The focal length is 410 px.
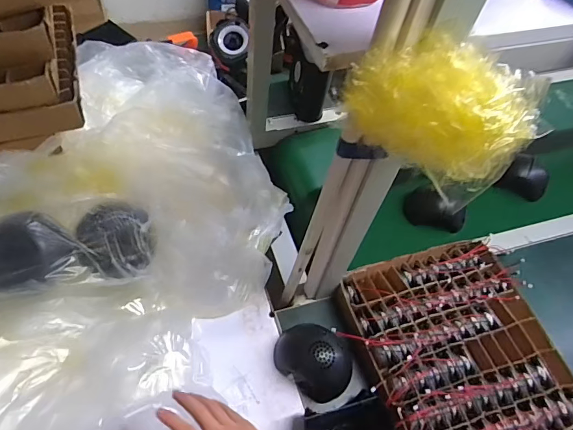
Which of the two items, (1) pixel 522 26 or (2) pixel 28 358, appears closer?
(1) pixel 522 26

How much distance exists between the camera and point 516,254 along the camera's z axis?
892mm

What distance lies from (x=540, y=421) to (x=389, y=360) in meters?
0.240

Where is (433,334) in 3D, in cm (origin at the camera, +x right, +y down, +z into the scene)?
(25.1, 20.4, 71.7)

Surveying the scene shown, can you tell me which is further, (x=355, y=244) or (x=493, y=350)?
(x=493, y=350)

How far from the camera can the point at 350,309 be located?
0.716 m

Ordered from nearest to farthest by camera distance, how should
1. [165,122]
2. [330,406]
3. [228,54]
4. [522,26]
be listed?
1. [522,26]
2. [330,406]
3. [165,122]
4. [228,54]

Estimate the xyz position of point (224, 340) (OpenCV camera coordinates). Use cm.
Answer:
(-10.9, 21.9, 70.9)

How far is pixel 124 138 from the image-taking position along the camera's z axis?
0.727m

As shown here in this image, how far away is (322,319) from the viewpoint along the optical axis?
0.755m

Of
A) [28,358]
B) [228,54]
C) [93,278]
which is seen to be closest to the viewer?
[28,358]

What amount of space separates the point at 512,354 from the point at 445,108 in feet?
1.914

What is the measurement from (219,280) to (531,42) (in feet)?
1.711

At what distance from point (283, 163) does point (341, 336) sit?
49.4 cm

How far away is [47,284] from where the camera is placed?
1.940ft

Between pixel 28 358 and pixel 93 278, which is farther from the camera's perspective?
pixel 93 278

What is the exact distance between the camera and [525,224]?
0.974 meters

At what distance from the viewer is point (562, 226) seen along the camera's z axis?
1.003 meters

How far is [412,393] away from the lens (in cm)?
65.8

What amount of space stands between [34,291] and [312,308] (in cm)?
46.7

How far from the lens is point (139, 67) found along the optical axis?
0.922 m

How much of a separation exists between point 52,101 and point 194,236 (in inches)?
12.00

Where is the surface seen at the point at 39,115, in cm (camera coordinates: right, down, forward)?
(-37.7, -15.1, 59.8)
